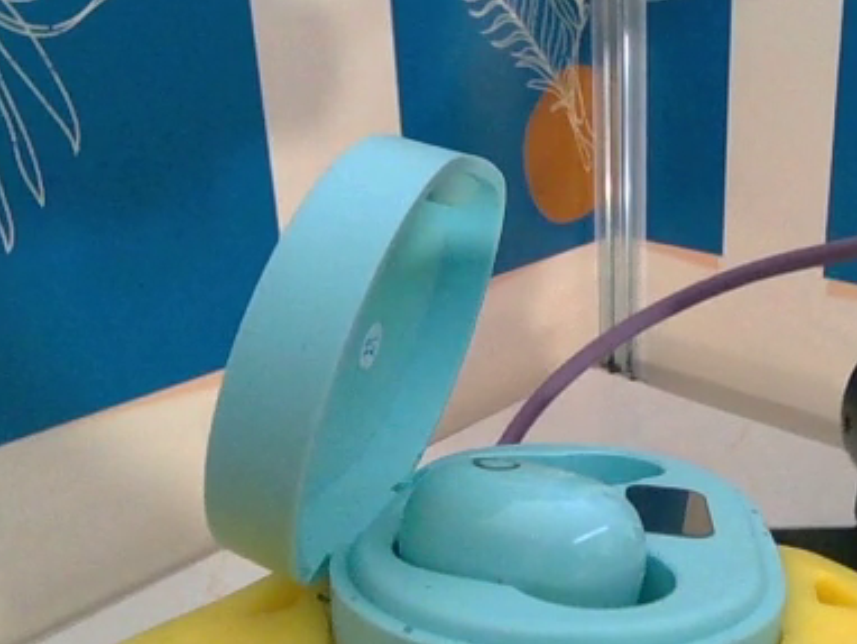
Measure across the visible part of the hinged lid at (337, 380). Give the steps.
Real span ≈ 4.2 cm
Opposite edges: (266, 567), (428, 146)
Span in pixels = sqrt((428 - 266)^2 + (567 - 146)^2) = 451 px
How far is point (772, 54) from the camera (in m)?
0.816
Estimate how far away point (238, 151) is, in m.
0.647
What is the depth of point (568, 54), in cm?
88.8
